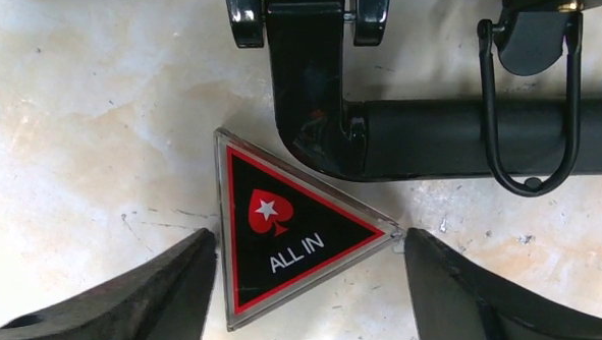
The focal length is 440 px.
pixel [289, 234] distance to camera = 14.3 cm
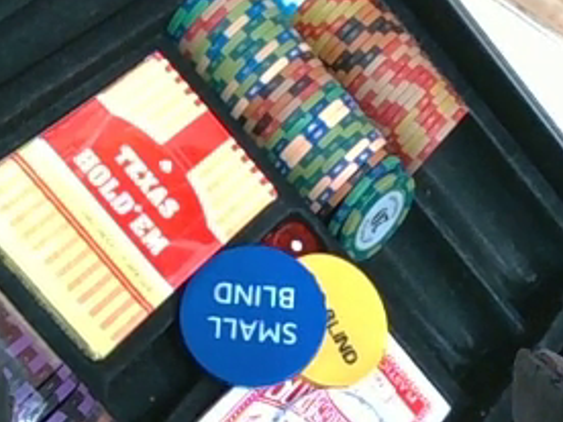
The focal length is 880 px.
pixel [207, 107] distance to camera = 31.0 cm
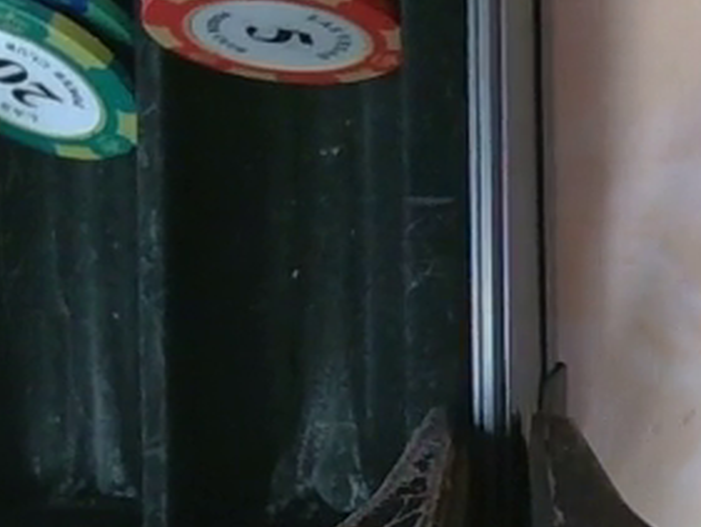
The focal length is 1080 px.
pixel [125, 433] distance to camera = 18.8 cm
